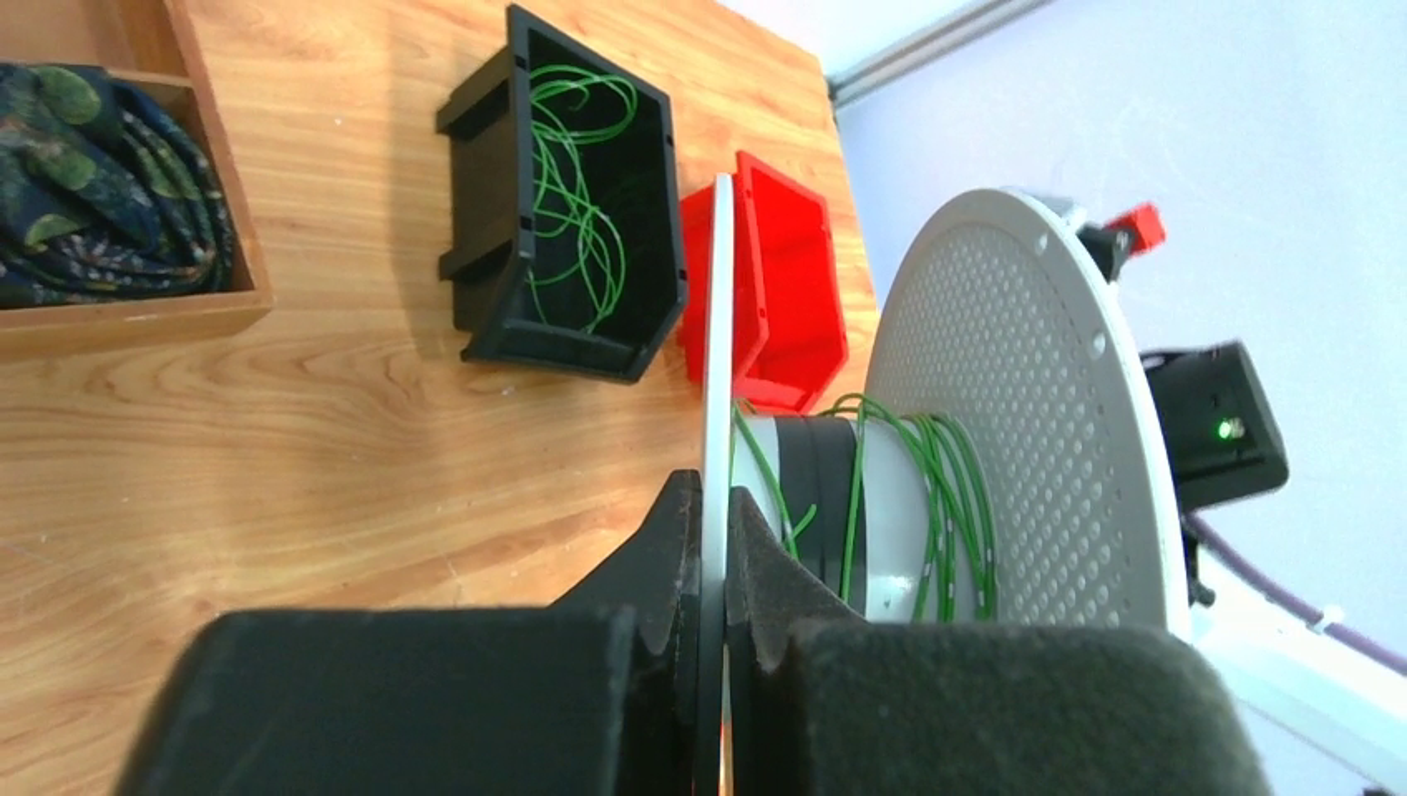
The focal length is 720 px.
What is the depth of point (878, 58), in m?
0.858
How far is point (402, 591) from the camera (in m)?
0.344
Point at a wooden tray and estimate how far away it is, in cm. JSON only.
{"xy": [130, 37], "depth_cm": 29.1}
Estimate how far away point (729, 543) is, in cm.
10.4
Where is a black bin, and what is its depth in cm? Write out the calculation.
Position in the image: (564, 261)
Opposite edges: (453, 195), (675, 191)
Span in the image = √((675 − 453)² + (195 − 191)²) = 222 px
Actual span ≈ 13.0 cm
Distance = focal length × actual span ÷ span in the image = 720 × 13.0 ÷ 222 = 42.2 cm
